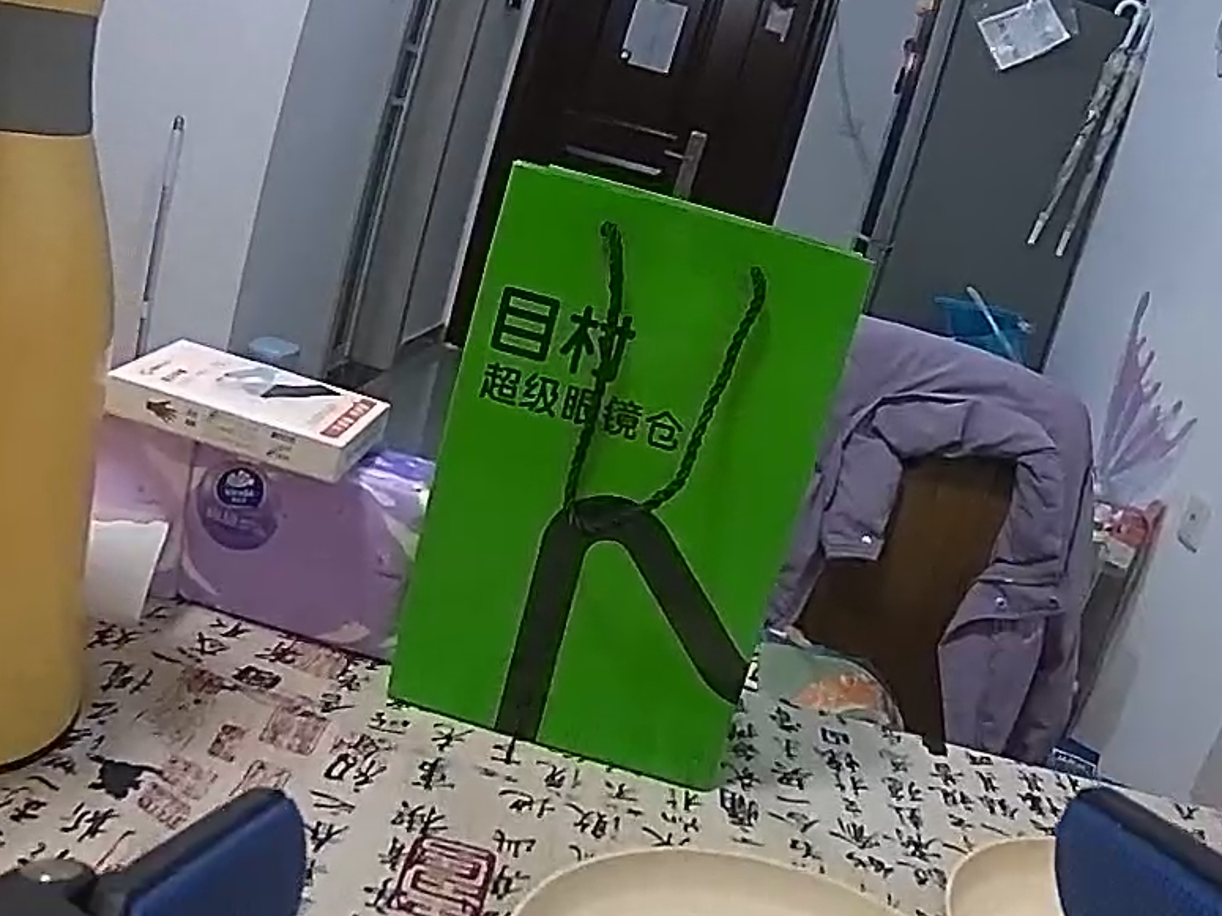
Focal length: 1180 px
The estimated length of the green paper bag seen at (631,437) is 276 mm.
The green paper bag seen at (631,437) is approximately 173 mm in width.
